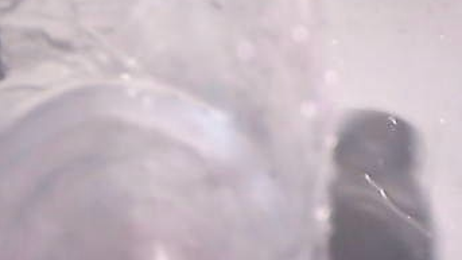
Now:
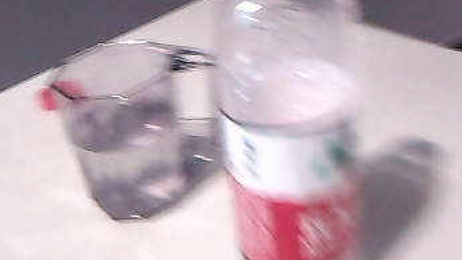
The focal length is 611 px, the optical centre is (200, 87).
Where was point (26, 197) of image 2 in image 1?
out of view
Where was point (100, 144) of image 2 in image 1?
out of view
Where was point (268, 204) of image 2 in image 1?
out of view
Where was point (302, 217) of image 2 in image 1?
out of view
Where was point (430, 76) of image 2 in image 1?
out of view
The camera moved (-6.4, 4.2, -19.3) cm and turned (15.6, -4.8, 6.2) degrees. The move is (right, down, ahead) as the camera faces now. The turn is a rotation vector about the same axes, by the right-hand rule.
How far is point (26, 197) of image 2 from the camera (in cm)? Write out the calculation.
Same point in image 1: out of view, so can't triangulate
Depth by eye: about 46.3 cm
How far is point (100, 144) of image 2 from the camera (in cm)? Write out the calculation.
Same point in image 1: out of view, so can't triangulate
Depth by eye: about 37.8 cm
